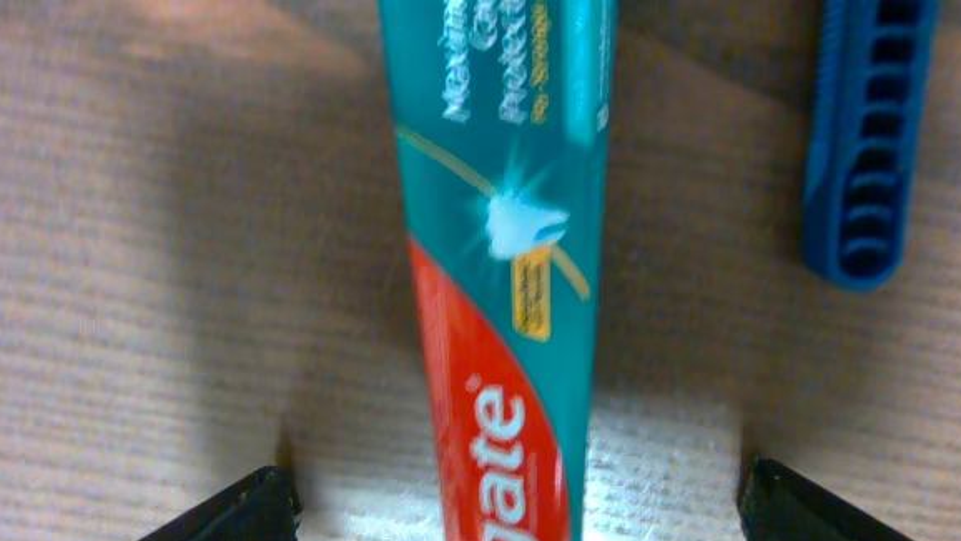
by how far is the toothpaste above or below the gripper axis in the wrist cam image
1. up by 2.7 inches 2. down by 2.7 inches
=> 1
